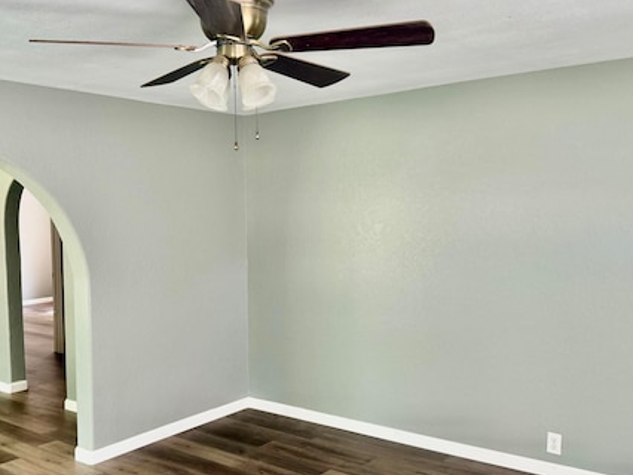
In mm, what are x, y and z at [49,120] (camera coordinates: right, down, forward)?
(-1594, -698, 3728)

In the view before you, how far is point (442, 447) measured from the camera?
4.29 meters

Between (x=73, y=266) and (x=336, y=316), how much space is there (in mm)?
1877

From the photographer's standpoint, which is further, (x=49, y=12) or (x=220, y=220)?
(x=220, y=220)

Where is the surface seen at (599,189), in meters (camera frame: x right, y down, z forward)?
(1.56, -0.27, 3.72)

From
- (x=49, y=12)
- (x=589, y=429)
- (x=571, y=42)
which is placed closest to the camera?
(x=49, y=12)

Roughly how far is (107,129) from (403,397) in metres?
2.66

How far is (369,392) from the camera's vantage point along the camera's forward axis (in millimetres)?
4573

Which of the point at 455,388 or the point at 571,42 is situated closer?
the point at 571,42

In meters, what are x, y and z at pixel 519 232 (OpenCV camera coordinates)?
(1.21, -0.03, 3.97)

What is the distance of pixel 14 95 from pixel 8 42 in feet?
2.78

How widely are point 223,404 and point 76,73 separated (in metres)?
2.77

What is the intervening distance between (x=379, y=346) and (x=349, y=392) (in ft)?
1.44

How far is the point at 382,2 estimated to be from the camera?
2449 millimetres

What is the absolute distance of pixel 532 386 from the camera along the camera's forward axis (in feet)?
13.0

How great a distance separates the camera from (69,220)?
150 inches

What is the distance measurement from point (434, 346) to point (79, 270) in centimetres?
235

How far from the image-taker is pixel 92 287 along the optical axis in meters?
3.97

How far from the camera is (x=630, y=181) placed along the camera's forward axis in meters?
3.63

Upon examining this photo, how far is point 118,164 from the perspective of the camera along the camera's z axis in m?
4.13

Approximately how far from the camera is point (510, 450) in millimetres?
4045

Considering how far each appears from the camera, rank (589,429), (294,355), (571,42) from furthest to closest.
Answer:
(294,355), (589,429), (571,42)

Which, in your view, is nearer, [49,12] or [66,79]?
[49,12]
